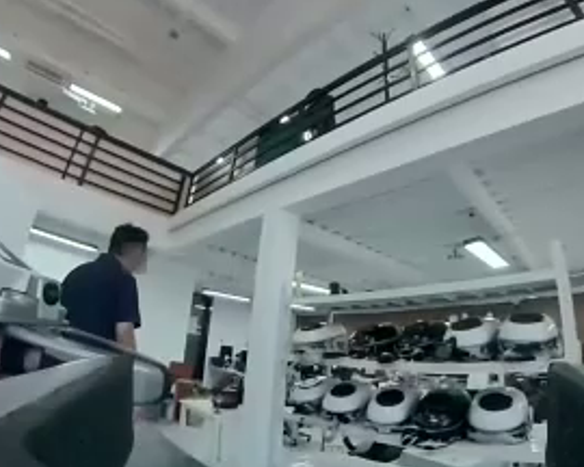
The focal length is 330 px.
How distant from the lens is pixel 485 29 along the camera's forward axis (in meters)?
2.06

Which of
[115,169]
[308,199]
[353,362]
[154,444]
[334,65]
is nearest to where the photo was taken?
[353,362]

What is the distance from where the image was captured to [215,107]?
541.4cm

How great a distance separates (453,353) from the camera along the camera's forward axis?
1569mm

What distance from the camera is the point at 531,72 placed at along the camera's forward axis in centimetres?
144.6

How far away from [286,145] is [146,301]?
3851 millimetres

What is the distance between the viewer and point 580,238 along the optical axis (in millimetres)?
3452

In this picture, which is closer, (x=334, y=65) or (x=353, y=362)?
(x=353, y=362)

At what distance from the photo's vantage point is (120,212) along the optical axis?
14.542 ft

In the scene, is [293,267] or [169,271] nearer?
[293,267]

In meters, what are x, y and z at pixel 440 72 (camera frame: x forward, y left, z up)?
(2.374, -1.227, 1.352)

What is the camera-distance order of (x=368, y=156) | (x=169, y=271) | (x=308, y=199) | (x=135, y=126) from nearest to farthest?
(x=368, y=156) → (x=308, y=199) → (x=169, y=271) → (x=135, y=126)

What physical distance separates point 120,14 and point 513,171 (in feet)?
21.71

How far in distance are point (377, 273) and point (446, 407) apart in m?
4.01

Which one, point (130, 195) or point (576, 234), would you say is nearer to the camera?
point (576, 234)

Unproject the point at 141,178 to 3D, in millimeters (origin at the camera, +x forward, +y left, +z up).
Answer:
(4671, 2252, 798)

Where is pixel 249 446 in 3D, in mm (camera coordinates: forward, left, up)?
(2406, 364, -1711)

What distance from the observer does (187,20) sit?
4.99 m

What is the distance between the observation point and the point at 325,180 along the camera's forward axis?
2577 millimetres

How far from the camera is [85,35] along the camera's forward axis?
17.531 feet

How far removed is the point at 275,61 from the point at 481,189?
3.38 metres

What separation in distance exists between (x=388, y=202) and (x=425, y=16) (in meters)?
3.35

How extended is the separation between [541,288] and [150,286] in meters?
5.69
